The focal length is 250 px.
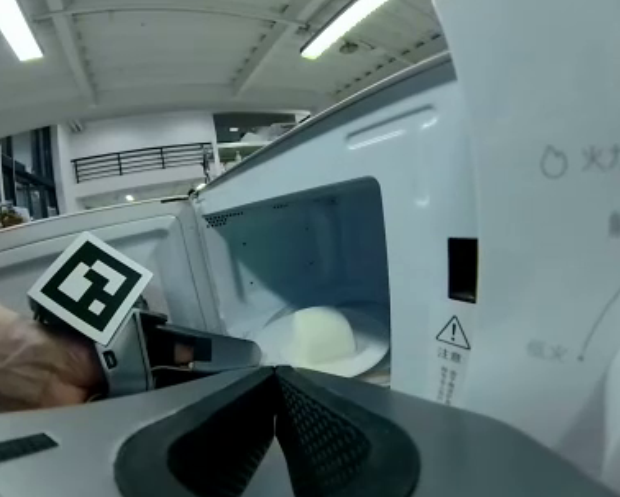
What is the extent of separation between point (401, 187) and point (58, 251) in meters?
0.323

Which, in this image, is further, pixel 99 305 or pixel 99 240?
pixel 99 240

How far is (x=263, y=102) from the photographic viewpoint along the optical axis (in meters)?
3.390

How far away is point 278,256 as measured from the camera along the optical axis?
414 mm

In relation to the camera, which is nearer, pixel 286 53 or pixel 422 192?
pixel 422 192

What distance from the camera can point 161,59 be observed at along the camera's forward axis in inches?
81.03

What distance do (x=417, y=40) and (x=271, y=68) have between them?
1.957 meters

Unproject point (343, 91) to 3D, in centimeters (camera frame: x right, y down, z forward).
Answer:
(65.1, -276.9, 396.6)

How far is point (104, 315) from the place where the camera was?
12.2 cm

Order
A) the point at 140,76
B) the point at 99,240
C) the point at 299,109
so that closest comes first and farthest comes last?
the point at 99,240 < the point at 140,76 < the point at 299,109

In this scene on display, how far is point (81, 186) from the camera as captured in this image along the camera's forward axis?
5396 mm

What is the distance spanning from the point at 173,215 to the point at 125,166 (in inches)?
324.05

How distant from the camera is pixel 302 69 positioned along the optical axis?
3063mm

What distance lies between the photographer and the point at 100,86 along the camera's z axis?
79.85 inches

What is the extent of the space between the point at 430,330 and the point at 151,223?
0.309m

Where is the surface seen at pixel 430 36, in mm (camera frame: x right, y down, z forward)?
(1622, -2668, 2476)

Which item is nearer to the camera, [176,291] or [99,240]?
[99,240]

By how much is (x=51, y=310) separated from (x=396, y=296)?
191mm

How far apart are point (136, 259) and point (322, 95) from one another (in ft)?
14.874

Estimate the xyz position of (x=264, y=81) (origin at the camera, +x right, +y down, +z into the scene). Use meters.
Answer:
(-0.606, -2.465, 3.184)

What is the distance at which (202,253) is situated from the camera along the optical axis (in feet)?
1.052

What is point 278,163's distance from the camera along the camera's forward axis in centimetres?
14.7

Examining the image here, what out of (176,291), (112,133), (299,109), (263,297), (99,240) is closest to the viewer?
(99,240)
